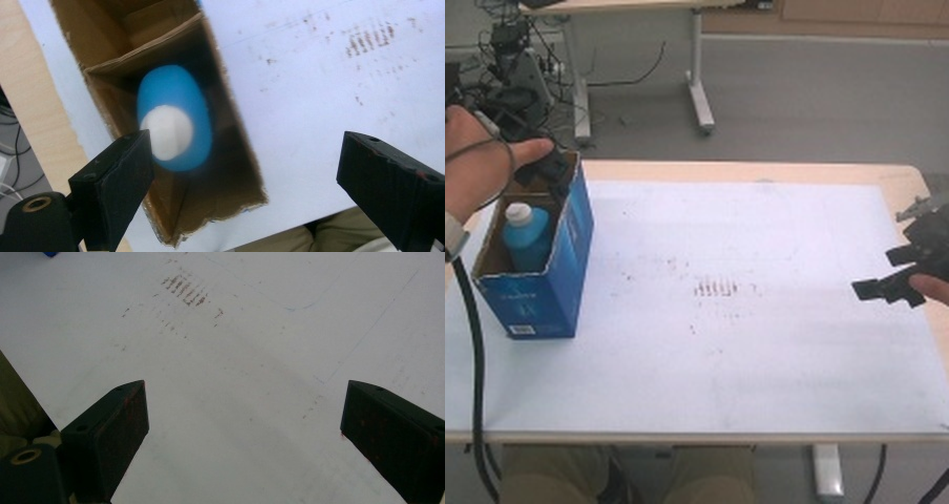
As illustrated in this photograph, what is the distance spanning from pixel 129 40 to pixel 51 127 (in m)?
0.192

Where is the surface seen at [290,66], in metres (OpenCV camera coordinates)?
(0.100, -0.087, 0.331)

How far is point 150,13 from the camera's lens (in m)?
0.320

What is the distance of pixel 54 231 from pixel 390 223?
9.3cm

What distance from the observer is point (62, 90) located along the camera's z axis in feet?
1.131

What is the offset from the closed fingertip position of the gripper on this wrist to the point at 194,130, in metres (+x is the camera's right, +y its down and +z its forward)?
(-0.029, -0.005, 0.044)

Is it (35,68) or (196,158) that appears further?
(35,68)

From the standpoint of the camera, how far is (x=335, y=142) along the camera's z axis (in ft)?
1.132

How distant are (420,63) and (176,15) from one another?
1.193ft

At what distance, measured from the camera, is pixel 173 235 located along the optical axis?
189 millimetres

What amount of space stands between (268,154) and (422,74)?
257 millimetres

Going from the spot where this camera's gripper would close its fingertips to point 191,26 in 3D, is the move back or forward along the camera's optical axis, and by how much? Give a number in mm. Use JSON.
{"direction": "forward", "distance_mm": 53}

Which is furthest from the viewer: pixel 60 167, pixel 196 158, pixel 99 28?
pixel 60 167

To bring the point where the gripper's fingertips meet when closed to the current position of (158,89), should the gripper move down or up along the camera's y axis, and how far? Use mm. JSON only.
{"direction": "up", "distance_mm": 33}

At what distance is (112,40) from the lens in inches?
9.75

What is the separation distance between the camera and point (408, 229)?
64 mm

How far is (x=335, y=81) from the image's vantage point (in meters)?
0.334

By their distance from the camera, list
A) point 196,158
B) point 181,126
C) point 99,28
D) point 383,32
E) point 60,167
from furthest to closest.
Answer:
point 60,167
point 383,32
point 99,28
point 196,158
point 181,126

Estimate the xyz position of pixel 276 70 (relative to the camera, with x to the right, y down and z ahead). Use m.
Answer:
(0.079, -0.083, 0.332)

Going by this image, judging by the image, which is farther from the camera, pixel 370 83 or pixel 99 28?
pixel 370 83

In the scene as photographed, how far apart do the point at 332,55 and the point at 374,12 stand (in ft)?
0.279

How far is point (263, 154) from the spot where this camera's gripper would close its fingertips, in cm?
24.0

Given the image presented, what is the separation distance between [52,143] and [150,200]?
28.4 cm

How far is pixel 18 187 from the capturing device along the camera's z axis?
1.060m

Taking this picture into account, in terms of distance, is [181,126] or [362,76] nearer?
[181,126]

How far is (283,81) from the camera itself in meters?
0.334

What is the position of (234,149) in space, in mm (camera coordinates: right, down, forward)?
(17, 33, 329)
